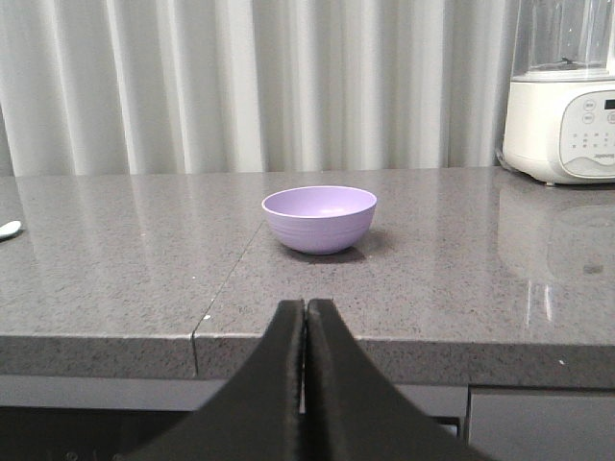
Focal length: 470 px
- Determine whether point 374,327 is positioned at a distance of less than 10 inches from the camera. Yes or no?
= No
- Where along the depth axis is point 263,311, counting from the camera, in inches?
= 16.7
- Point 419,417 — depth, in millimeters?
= 70
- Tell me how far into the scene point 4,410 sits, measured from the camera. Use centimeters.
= 45.1
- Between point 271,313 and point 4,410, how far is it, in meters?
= 0.274
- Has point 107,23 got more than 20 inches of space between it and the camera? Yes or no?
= Yes
